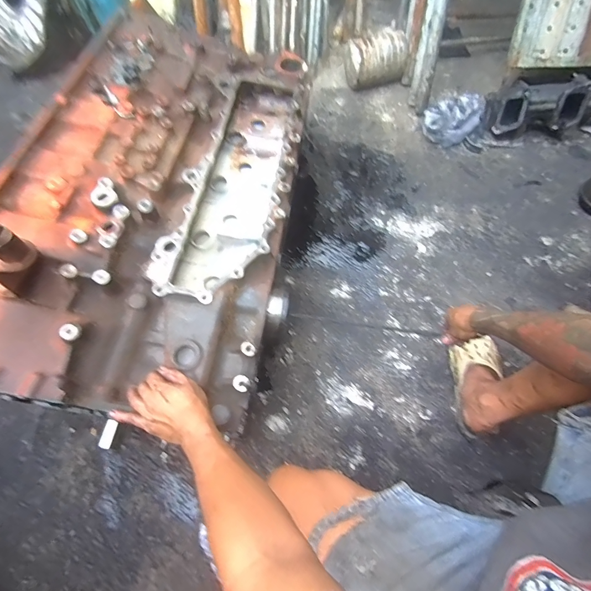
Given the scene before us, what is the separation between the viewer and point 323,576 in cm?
26.1

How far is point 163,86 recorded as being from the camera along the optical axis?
78.6 centimetres

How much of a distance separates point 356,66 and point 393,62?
5.11 inches

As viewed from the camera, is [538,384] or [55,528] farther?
[55,528]

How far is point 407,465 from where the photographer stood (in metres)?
0.715

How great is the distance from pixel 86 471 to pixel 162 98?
87.8 centimetres

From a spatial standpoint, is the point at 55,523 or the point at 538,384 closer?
the point at 538,384

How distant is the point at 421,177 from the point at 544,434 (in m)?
0.770

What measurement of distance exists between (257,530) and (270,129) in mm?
859

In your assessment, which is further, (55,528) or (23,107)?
(23,107)

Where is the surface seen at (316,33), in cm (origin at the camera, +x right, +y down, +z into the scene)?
(8.2, -101.4, 129.1)

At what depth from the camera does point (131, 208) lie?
0.660 metres

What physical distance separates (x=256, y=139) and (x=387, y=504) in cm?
82.8

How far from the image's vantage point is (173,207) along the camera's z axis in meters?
0.694

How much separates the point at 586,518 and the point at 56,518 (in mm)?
935

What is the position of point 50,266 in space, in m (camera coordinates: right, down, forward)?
(-0.423, -0.050, 0.575)

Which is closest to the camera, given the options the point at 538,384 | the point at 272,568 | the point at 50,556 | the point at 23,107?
the point at 272,568

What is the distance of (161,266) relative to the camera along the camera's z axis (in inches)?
24.21

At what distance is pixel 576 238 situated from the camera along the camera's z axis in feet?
2.975

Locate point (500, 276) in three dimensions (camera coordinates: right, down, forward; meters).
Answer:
(0.544, -0.051, 0.884)

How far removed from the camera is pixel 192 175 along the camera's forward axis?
713 mm

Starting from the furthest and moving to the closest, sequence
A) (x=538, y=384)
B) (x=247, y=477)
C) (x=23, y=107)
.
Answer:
(x=23, y=107), (x=538, y=384), (x=247, y=477)

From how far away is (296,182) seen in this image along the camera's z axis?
1097mm
